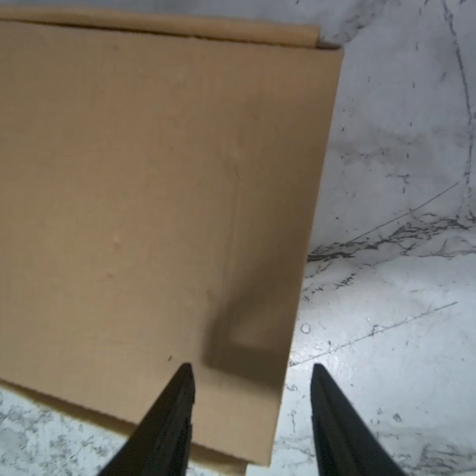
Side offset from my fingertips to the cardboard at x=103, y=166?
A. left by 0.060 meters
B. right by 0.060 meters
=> A
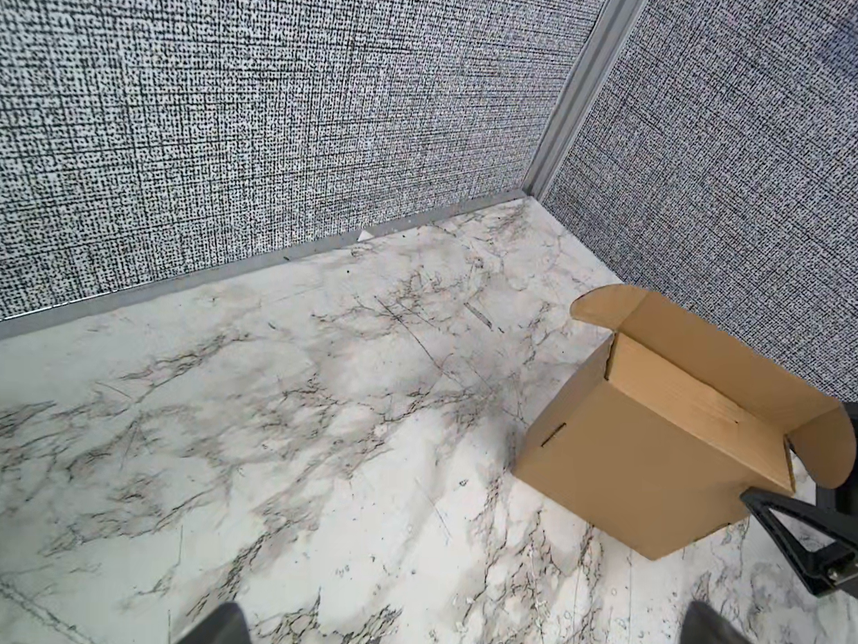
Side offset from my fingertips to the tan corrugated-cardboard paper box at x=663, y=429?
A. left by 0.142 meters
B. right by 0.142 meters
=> B
